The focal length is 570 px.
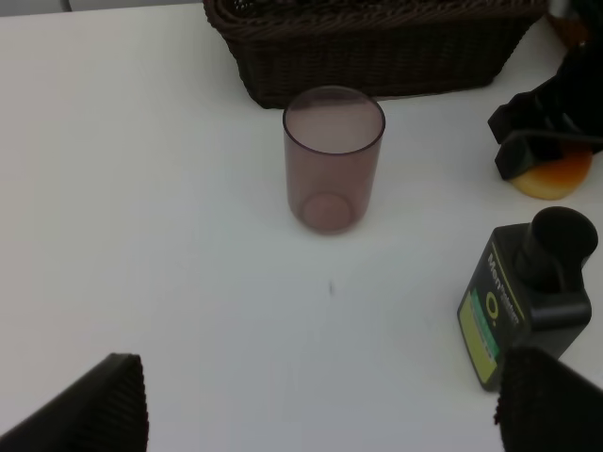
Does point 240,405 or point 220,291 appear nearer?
point 240,405

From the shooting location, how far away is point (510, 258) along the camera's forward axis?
29.7cm

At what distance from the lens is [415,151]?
488mm

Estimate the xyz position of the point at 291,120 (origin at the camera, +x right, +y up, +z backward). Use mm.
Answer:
(-10, 73, -385)

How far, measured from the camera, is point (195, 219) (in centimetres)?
43.9

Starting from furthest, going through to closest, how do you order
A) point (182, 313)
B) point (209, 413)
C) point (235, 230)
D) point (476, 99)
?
point (476, 99) → point (235, 230) → point (182, 313) → point (209, 413)

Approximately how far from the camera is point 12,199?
44.9 cm

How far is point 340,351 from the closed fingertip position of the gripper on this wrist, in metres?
0.25

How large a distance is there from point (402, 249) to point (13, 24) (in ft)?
1.54

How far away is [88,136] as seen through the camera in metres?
0.49

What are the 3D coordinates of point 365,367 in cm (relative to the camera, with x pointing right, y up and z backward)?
(3.7, -8.9, -36.5)

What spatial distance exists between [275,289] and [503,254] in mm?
163

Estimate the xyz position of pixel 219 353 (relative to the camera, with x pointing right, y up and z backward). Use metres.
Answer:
(-0.057, -0.081, -0.370)

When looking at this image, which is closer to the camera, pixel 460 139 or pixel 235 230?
pixel 235 230

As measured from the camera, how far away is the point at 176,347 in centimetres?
37.3

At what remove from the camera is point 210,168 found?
472mm

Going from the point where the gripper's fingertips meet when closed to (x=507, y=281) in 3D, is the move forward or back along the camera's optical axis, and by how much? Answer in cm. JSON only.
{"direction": "forward", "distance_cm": 17.2}

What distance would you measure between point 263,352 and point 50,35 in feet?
1.37

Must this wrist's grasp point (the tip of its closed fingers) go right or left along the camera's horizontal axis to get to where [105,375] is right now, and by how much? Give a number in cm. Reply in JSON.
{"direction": "left", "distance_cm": 4.1}

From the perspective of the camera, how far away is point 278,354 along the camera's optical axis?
1.214 ft

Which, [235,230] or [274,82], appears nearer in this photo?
[235,230]

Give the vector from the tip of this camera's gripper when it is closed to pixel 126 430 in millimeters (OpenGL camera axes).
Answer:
(-38, -9, 13)

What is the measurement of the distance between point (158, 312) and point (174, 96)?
0.23 meters

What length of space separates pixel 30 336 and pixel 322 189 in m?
0.21

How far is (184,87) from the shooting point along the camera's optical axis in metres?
0.54

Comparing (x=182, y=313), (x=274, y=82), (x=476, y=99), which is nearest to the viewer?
(x=182, y=313)
